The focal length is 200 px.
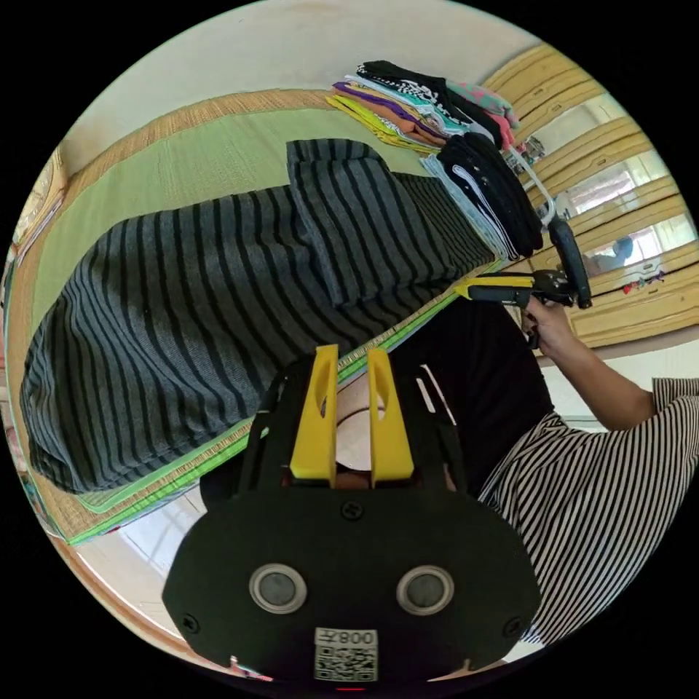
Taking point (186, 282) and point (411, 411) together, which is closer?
point (411, 411)

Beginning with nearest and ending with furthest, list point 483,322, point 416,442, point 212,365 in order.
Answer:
point 416,442, point 212,365, point 483,322

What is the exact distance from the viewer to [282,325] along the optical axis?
0.20 meters

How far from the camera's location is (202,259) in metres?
0.17

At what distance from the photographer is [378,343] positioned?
256 millimetres

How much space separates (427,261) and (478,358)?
0.653ft

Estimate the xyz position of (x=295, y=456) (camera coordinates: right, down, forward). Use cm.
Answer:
(-2.0, 3.6, 6.6)

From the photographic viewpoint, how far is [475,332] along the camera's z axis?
34.6cm

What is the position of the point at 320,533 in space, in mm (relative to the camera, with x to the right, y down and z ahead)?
(-8, 47, 41)

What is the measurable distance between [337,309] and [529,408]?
0.35 meters

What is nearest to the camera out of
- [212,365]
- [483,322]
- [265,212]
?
[212,365]

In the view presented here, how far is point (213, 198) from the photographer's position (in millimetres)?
189

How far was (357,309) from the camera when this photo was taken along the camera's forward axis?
24.6cm

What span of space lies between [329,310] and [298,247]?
85 mm

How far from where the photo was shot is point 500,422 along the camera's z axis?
27.1 cm

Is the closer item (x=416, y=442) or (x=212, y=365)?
(x=416, y=442)

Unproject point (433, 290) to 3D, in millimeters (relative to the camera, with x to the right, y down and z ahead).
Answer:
(131, -102, 298)

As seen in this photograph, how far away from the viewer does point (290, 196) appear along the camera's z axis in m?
0.22

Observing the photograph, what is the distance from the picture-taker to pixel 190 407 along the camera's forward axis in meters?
0.16

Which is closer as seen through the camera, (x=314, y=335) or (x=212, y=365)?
(x=212, y=365)

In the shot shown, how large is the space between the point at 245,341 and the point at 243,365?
0.078 ft

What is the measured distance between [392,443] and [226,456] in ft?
0.64

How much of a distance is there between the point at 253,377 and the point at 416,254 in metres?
0.26
